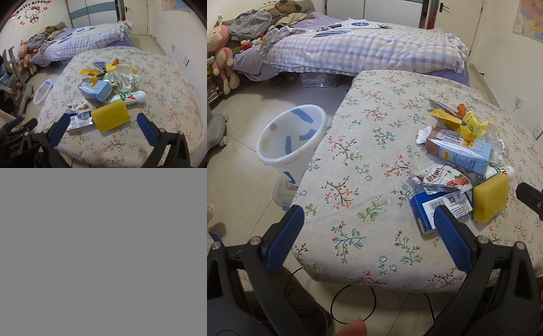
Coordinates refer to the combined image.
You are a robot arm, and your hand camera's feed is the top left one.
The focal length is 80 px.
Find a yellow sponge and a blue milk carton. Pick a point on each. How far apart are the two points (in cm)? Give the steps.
Yellow sponge: at (110, 116), depth ≈ 18.2 cm
Blue milk carton: at (98, 90), depth ≈ 20.5 cm
Difference in the image plane ≈ 6.8 cm
Depth difference = 20.5 - 18.2 = 2.3 cm
Distance = sqrt(difference in the image plane^2 + depth difference^2) = sqrt(6.8^2 + 2.3^2) = 7.2 cm
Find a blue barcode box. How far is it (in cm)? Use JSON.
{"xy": [80, 121], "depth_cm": 20.0}
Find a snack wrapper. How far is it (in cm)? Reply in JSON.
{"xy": [77, 105], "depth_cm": 24.2}
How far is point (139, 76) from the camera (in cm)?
23.7
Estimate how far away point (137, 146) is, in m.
0.16
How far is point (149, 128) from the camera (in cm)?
6.8
